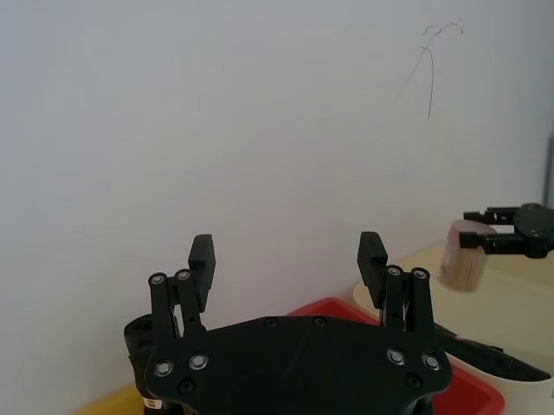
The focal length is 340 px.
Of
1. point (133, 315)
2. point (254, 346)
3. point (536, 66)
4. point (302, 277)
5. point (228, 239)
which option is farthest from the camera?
point (536, 66)

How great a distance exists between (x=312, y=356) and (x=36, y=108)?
0.971 feet

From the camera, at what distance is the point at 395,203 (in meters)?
0.543

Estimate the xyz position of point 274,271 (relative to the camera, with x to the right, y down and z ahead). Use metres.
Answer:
(-0.002, 0.082, 0.449)

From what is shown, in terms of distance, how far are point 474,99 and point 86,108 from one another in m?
0.584

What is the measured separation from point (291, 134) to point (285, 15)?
0.129 m

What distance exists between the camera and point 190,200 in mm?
365

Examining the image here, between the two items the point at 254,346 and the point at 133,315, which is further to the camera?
the point at 133,315

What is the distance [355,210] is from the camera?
50.2 centimetres

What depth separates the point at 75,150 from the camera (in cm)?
29.8

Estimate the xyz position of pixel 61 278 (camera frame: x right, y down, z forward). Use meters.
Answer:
(-0.195, 0.064, 0.308)

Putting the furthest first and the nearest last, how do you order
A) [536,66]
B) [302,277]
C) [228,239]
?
[536,66], [302,277], [228,239]

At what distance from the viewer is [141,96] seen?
0.314 meters

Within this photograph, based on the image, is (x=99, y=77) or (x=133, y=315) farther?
(x=133, y=315)

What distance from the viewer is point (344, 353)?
11.1 cm

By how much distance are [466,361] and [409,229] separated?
246mm

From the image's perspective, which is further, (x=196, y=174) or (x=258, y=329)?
(x=196, y=174)

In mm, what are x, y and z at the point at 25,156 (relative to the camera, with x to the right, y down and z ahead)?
(-208, -43, 280)

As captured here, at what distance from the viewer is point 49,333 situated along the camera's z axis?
308 millimetres

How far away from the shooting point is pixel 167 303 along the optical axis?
0.149 m

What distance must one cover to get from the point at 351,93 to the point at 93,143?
30.8 cm

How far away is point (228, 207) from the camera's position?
393mm

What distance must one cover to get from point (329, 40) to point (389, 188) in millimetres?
237
